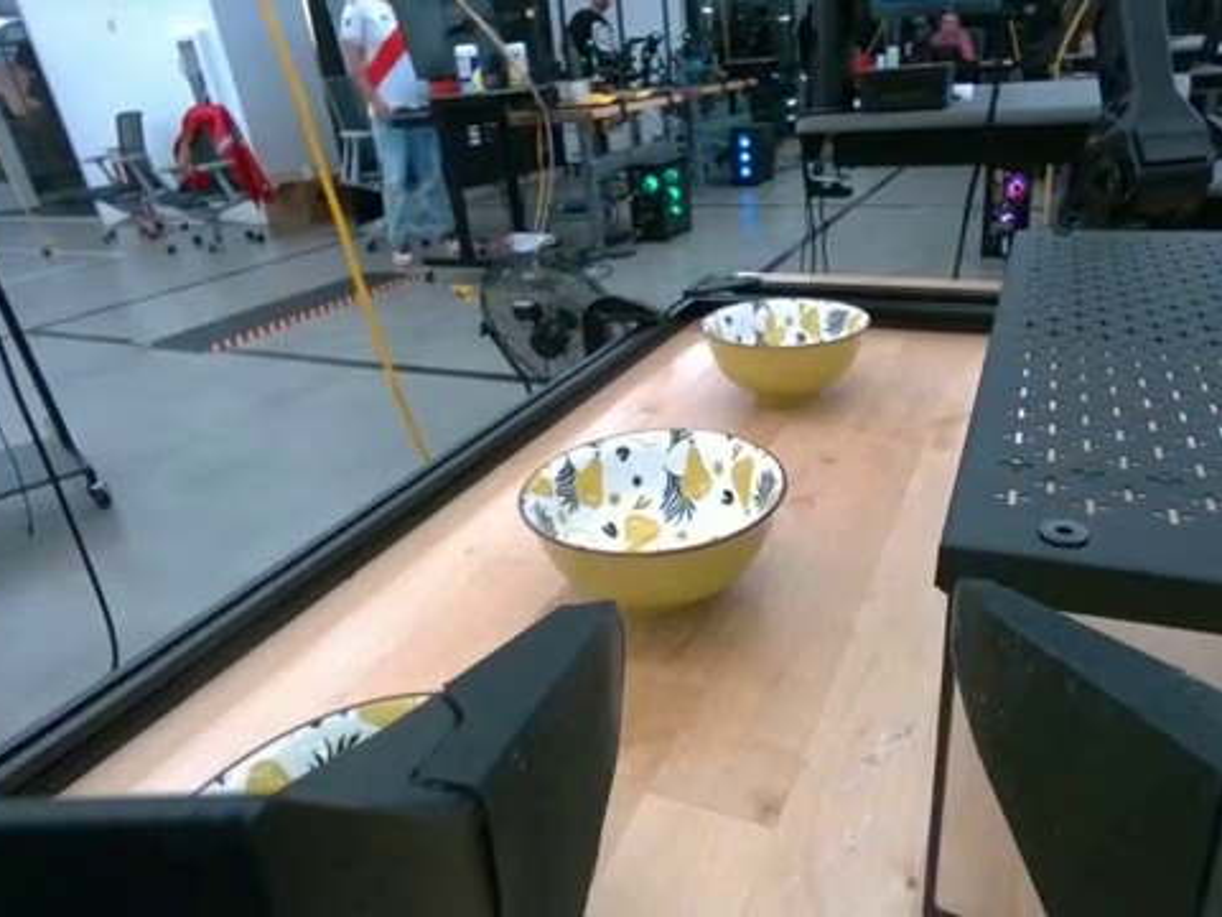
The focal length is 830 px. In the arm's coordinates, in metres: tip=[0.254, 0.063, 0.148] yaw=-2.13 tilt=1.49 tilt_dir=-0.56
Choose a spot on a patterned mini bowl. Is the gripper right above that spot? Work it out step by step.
Patterned mini bowl: at (281, 750)
Spot straight below the gripper: below the picture
Error right in the picture ≈ -0.149 m
Error up in the picture ≈ 0.104 m
Picture right, in the arm's axes = (cos(yaw), sin(yaw)) = (cos(-2.13), sin(-2.13)) = (-0.531, -0.848)
Picture up, in the arm's axes = (-sin(yaw), cos(yaw)) = (0.848, -0.531)
Move = error right × picture right + error up × picture up = -0.149 × (-0.531, -0.848) + 0.104 × (0.848, -0.531) = (0.167, 0.071) m
Goal = tip + move = (0.254, 0.063) + (0.167, 0.071) = (0.421, 0.134) m
Length of the move = √(0.167² + 0.071²) = 0.181 m
Lined up (within 0.02 m)? 0.181 ≥ 0.02, so no
